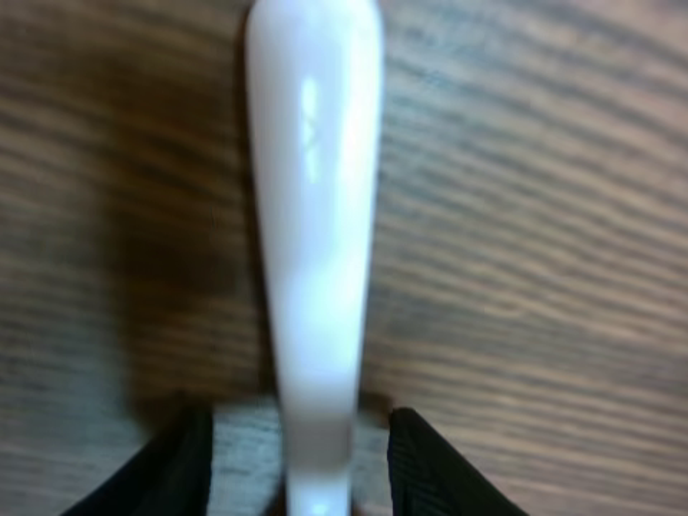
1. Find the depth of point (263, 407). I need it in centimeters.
Around 9.6 centimeters.
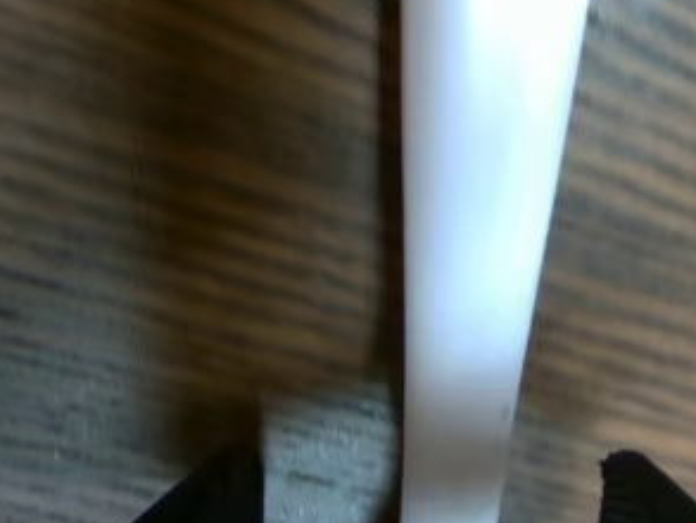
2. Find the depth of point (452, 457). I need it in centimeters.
Around 9.6 centimeters.
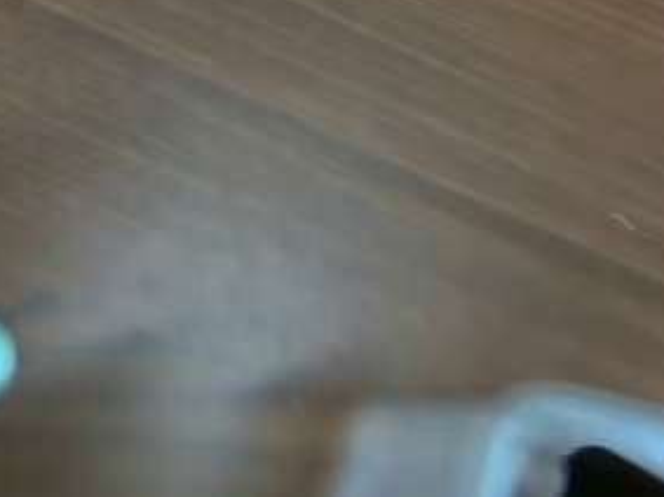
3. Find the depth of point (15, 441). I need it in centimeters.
Around 22.9 centimeters.
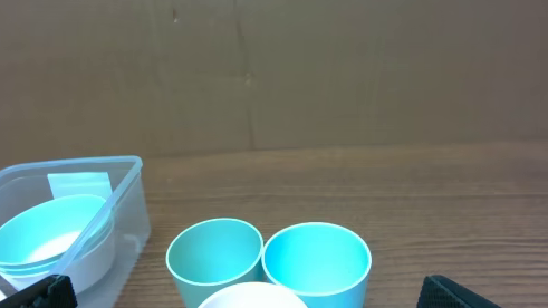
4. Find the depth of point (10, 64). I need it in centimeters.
Around 60.0 centimeters.
